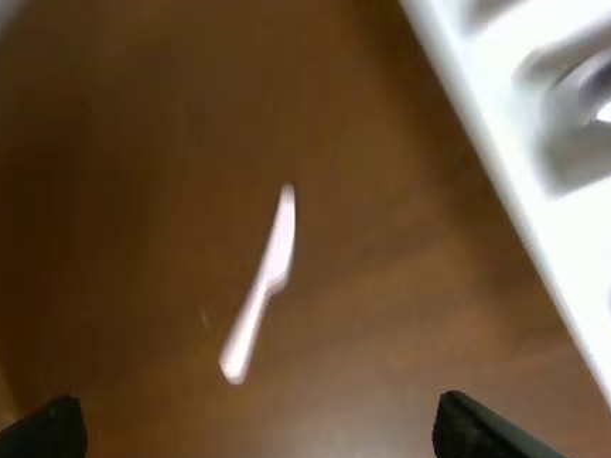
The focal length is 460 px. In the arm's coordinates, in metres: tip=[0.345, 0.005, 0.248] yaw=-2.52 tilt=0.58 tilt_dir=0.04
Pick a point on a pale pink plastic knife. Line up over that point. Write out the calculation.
Pale pink plastic knife: at (262, 283)
Going straight down, the gripper lands at: (438, 258)
Error right in the image ≈ -0.136 m
Error up in the image ≈ -0.032 m
Image right, in the arm's axes = (cos(yaw), sin(yaw)) = (cos(-2.52), sin(-2.52)) = (-0.813, -0.582)
Image up, in the arm's axes = (-sin(yaw), cos(yaw)) = (0.582, -0.813)
Move = error right × image right + error up × image up = -0.136 × (-0.813, -0.582) + (-0.032) × (0.582, -0.813) = (0.092, 0.105) m
Target = tip + move = (0.345, 0.005) + (0.092, 0.105) = (0.437, 0.110) m
Distance to move = √(0.092² + 0.105²) = 0.140 m
Lined up before moving (within 0.02 m)? 0.140 ≥ 0.02, so no
